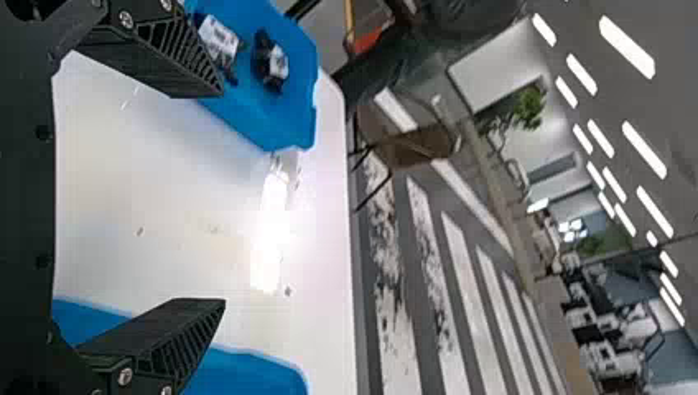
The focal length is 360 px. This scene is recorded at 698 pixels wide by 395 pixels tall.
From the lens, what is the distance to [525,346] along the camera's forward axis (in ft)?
14.063

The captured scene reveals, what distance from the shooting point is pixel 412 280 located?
2589 mm

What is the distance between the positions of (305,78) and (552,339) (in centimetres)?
657.4

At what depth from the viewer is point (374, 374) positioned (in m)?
1.753

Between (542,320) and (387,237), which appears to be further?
(542,320)

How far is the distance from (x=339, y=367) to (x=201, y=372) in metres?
0.244

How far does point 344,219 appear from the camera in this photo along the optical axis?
668 millimetres

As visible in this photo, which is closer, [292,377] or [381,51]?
[292,377]

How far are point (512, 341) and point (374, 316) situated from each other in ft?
8.920

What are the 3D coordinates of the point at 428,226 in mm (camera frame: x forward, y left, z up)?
(3432, -711, -292)

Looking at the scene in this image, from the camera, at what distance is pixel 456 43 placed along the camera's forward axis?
1465 millimetres

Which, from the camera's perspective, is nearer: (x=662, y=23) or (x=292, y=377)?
(x=292, y=377)

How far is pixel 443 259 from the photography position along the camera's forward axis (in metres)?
3.349

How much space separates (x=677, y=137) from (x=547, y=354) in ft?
11.017

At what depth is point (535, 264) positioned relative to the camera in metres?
6.808

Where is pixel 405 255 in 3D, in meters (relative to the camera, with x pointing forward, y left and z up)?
(2.692, -0.384, -0.452)

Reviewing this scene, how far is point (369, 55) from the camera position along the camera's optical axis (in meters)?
1.453

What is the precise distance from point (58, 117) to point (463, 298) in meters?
3.350

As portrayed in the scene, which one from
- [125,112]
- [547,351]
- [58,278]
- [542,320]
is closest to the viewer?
[58,278]

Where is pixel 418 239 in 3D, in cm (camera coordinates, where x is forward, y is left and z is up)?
(305.4, -54.8, -37.2)

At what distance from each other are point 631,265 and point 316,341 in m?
6.765

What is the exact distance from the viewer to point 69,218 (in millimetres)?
302

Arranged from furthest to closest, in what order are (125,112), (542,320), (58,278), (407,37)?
(542,320), (407,37), (125,112), (58,278)
